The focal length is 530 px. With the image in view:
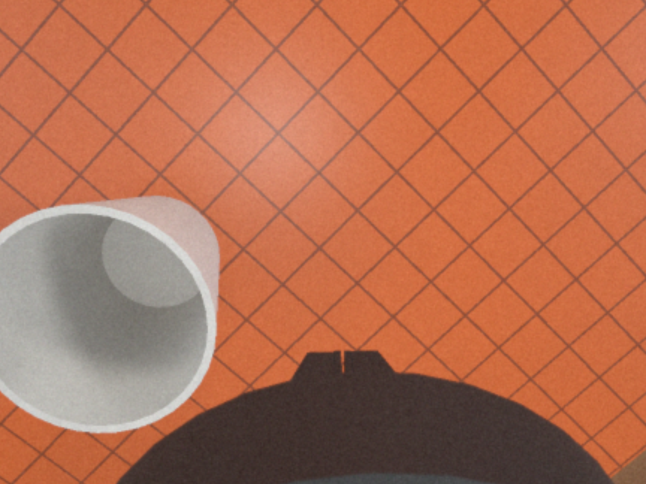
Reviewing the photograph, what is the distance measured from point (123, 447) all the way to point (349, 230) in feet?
0.576

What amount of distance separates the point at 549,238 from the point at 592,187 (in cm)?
3.3

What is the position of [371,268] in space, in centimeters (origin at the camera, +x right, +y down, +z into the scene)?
(2.5, 1.3, 27.7)

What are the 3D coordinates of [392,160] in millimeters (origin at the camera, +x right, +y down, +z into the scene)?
(35, -40, 263)

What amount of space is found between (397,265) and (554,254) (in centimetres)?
8.3

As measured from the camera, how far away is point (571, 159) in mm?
264

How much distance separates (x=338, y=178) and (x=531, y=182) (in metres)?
0.098

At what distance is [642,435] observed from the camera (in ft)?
1.011

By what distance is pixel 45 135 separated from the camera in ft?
0.840

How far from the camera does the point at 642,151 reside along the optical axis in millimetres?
264

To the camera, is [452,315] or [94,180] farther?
[452,315]

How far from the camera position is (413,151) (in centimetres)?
26.2

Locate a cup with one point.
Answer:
(97,311)

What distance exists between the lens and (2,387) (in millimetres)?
195

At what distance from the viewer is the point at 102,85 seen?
0.822 ft

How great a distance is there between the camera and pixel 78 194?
0.866ft
